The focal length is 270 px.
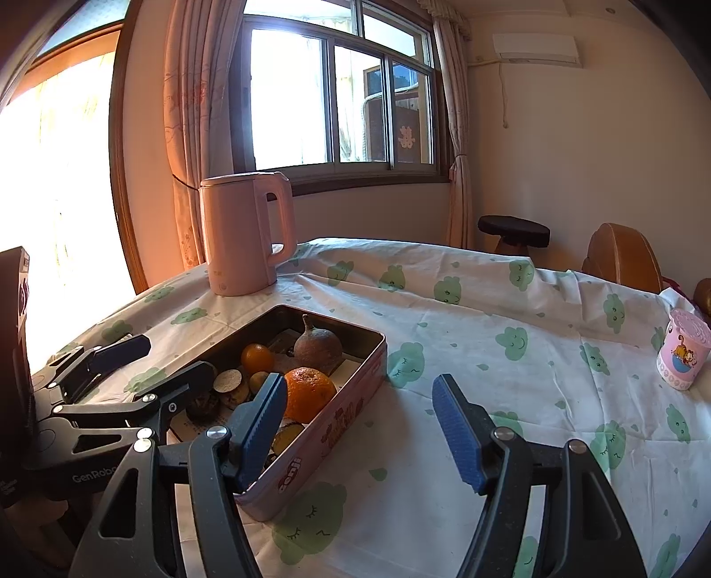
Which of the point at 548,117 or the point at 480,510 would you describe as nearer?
the point at 480,510

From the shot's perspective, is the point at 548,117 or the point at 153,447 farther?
the point at 548,117

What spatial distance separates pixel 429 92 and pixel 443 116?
0.25 meters

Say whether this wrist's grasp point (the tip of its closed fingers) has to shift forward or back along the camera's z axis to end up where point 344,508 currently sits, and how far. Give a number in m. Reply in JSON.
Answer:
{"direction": "forward", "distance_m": 0.022}

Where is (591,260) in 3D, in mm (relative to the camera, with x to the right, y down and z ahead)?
(1644, -326, 1385)

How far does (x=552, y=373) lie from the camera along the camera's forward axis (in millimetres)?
246

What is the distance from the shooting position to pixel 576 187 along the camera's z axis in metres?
1.56

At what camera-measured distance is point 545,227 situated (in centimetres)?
169.1

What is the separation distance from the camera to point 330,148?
1.35m

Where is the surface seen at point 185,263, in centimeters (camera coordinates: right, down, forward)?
(-68.9, -17.1, 92.3)

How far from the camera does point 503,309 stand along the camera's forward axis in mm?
359

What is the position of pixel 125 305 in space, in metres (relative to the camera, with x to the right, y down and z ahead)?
(-0.442, -0.001, 0.379)

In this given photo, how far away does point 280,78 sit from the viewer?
3.324ft

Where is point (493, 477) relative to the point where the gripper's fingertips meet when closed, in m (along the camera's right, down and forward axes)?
(0.038, 0.013, -0.069)

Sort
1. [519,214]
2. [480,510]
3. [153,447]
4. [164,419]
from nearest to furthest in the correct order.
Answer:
[153,447]
[164,419]
[480,510]
[519,214]

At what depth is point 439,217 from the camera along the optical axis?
84.84 inches

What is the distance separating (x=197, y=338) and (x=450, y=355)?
0.34 metres

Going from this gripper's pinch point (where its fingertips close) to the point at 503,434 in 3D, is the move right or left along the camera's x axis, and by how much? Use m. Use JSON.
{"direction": "right", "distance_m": 0.046}

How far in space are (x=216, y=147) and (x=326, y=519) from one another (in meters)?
1.18

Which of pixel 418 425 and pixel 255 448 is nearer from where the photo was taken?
pixel 255 448

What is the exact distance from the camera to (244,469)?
6.6cm

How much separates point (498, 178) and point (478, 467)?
262.6 centimetres

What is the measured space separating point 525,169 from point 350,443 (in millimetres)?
2551

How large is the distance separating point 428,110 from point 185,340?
2.39 metres

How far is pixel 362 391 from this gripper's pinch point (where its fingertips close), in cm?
10.6

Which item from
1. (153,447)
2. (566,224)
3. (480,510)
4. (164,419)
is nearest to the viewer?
(153,447)

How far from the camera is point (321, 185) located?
132.9 centimetres
